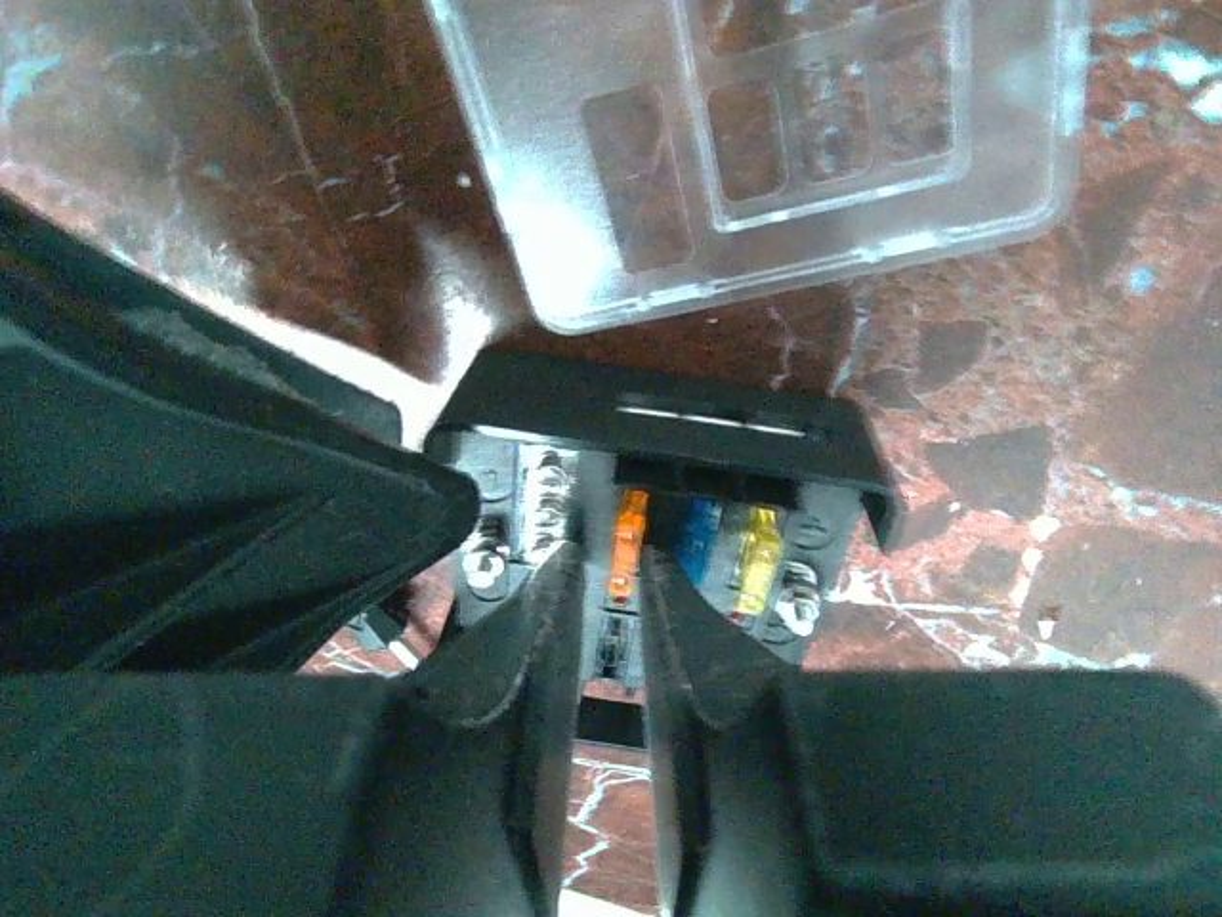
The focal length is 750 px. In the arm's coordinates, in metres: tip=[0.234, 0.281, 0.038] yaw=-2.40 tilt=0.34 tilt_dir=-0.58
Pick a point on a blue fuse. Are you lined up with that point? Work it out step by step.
Blue fuse: pixel (697, 539)
Spot straight below the gripper: (587, 553)
Gap right in the picture ≈ 0.021 m
Gap up in the picture ≈ 0.007 m
Picture right, in the arm's axes = (cos(yaw), sin(yaw)) = (cos(-2.40), sin(-2.40)) = (-0.737, -0.675)
Picture up, in the arm's axes = (-sin(yaw), cos(yaw)) = (0.675, -0.737)
Move = gap right × picture right + gap up × picture up = 0.021 × (-0.737, -0.675) + 0.007 × (0.675, -0.737) = (-0.011, -0.019) m
New position = tip + move = (0.234, 0.281) + (-0.011, -0.019) = (0.223, 0.262) m
Length of the move = √((-0.011)² + (-0.019)²) = 0.022 m
Lined up (within 0.02 m)? 0.022 ≥ 0.02, so no
